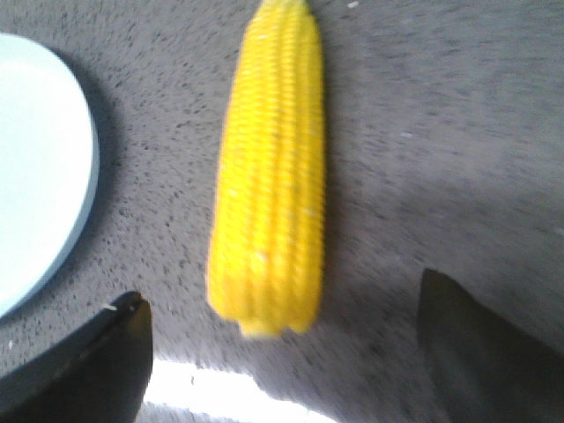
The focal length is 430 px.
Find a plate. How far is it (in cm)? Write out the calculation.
Position in the image: (48, 132)
Endpoints: (49, 51), (49, 278)
Span in pixels = 278 - 51 = 227 px
Actual span ≈ 13.1 cm
Distance = focal length × actual span / span in pixels = 430 × 13.1 / 227 = 24.8 cm
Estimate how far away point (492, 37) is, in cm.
22.9
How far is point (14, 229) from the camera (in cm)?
24.7
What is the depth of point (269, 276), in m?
0.17
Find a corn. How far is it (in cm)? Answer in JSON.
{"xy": [265, 260], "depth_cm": 17.2}
